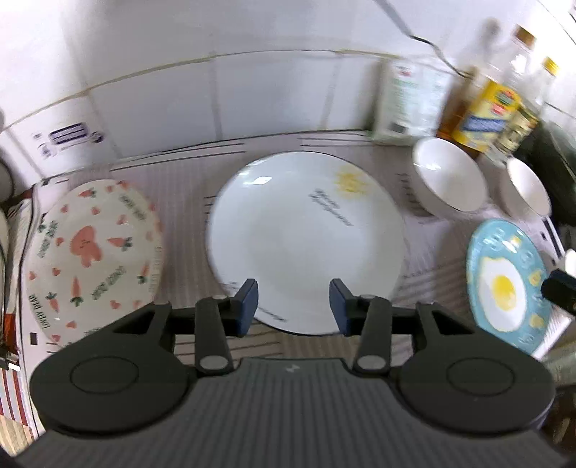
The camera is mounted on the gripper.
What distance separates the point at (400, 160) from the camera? That's 33.9 cm.
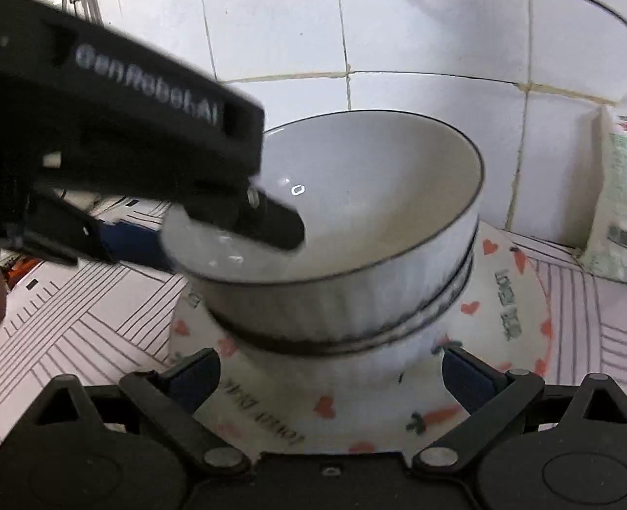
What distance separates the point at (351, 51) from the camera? That's 29.0 cm.
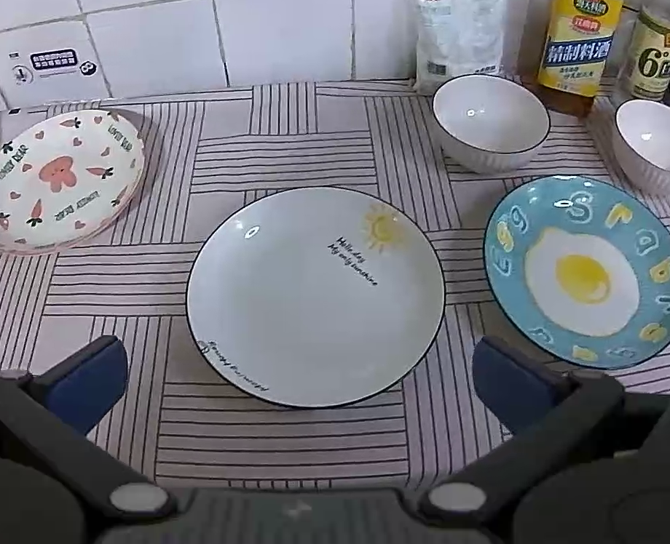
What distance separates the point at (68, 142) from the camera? That's 53.3 cm.
